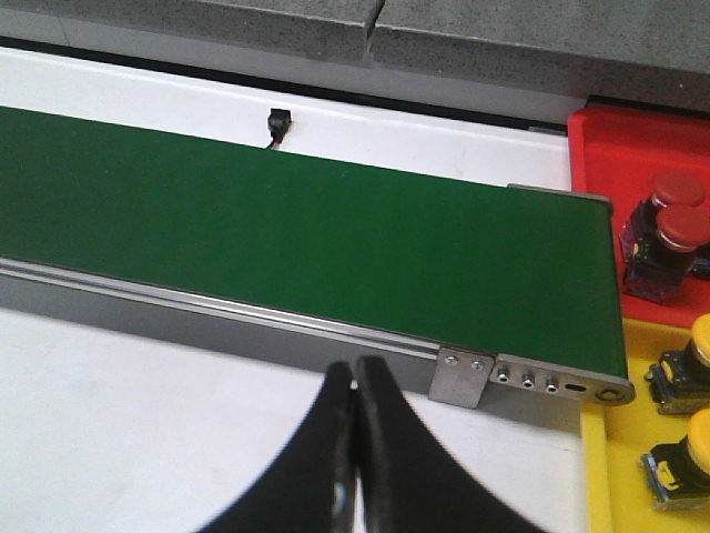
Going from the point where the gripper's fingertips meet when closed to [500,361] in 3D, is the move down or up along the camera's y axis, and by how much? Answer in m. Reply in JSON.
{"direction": "down", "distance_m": 0.032}

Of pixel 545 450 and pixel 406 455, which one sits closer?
pixel 406 455

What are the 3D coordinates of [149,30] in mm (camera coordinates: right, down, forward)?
(-219, -241, 597)

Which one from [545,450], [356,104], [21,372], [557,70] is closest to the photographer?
[545,450]

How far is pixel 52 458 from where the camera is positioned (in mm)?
353

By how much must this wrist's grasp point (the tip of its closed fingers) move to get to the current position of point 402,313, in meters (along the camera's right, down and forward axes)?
(0.029, 0.006, 0.229)

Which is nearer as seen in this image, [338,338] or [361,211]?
[338,338]

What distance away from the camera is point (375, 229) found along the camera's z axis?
1.282ft

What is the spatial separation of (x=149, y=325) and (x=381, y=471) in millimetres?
362

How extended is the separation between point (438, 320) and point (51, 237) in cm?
27.0

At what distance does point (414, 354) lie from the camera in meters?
0.34

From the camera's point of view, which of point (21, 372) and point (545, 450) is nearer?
point (545, 450)

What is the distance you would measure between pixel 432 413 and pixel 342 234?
5.45 inches

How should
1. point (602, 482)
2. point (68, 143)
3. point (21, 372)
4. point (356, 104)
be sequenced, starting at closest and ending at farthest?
point (602, 482) < point (21, 372) < point (68, 143) < point (356, 104)

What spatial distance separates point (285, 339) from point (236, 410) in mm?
62

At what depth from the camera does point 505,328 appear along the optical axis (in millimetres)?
339

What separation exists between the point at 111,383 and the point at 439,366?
9.02 inches

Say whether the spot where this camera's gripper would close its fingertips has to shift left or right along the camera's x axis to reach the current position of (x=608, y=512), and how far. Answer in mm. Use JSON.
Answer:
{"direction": "right", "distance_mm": 141}

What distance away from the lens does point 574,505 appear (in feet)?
1.11

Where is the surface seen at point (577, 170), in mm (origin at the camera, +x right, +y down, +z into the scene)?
(202, -75, 493)

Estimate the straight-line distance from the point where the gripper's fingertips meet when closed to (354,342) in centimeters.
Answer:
22.9

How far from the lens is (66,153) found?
440mm

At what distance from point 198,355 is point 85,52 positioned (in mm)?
449

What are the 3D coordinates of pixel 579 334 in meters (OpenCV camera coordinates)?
(0.139, 0.050, 0.336)

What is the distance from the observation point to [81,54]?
654 mm

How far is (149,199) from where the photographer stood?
15.99 inches

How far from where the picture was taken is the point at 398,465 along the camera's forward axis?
0.07 metres
